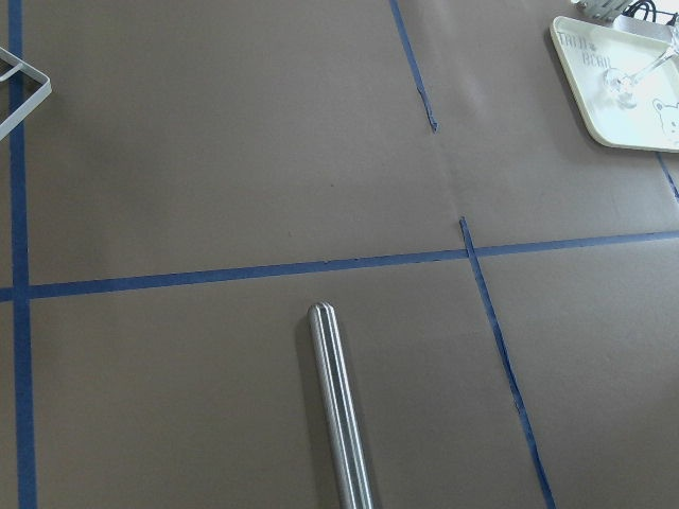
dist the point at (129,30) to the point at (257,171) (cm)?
About 17.6 centimetres.

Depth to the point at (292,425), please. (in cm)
About 38.4 centimetres.

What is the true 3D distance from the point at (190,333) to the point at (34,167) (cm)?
About 17.5 centimetres.

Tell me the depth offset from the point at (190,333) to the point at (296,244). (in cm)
About 6.2 centimetres.

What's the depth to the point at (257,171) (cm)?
About 45.2 centimetres.

